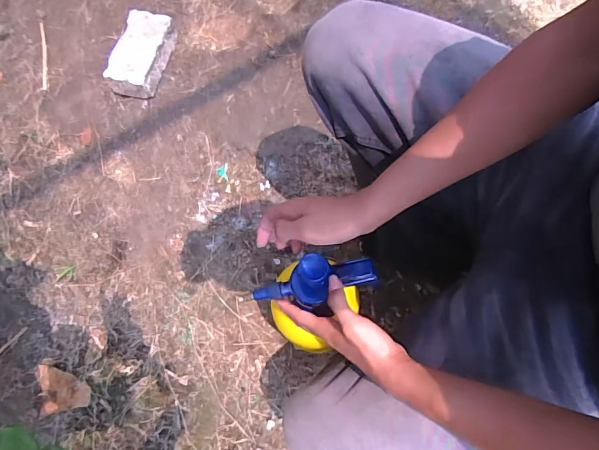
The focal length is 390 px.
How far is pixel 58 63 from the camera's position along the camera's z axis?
3.246ft

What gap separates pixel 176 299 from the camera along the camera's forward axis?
2.494ft

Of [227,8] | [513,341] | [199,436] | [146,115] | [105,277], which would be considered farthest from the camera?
[227,8]

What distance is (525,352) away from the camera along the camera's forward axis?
38.4 cm

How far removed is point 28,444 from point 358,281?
1.089ft

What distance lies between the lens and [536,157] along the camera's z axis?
0.403m

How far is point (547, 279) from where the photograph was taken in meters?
0.381

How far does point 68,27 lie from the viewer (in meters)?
1.044

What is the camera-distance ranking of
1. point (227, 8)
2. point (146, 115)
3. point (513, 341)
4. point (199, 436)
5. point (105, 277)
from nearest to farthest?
point (513, 341), point (199, 436), point (105, 277), point (146, 115), point (227, 8)

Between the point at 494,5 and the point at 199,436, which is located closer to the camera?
the point at 199,436

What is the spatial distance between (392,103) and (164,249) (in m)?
0.568

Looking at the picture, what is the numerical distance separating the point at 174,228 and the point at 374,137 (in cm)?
51.6

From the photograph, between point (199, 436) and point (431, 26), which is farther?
point (199, 436)

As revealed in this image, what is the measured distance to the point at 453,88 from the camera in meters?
0.396

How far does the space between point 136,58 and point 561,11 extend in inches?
38.68

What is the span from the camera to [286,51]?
944 millimetres

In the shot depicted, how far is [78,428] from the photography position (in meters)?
0.686

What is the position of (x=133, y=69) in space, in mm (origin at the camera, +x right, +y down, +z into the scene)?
(-373, -348, 871)

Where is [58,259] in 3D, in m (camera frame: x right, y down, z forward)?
(-0.490, 0.070, 0.795)

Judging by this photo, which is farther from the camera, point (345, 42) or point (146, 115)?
point (146, 115)

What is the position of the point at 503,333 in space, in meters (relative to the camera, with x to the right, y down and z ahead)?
(0.203, 0.108, 0.398)

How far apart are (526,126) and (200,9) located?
0.973 m

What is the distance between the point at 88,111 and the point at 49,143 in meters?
0.116
